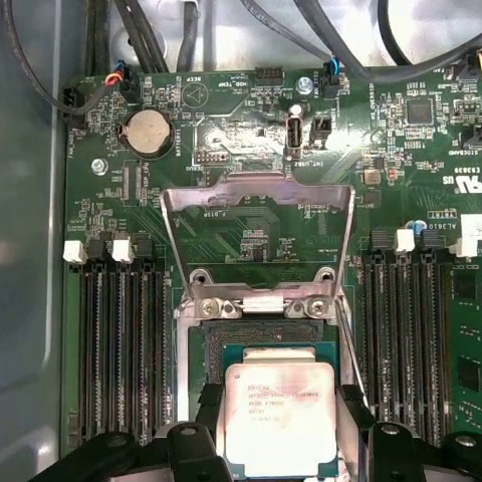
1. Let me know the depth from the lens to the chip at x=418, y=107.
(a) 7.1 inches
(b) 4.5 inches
a
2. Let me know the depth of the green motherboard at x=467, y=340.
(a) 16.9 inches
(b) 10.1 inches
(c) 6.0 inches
c
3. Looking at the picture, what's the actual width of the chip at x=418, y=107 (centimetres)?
1.1 centimetres
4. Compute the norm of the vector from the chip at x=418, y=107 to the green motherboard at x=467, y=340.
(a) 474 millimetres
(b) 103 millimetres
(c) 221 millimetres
b
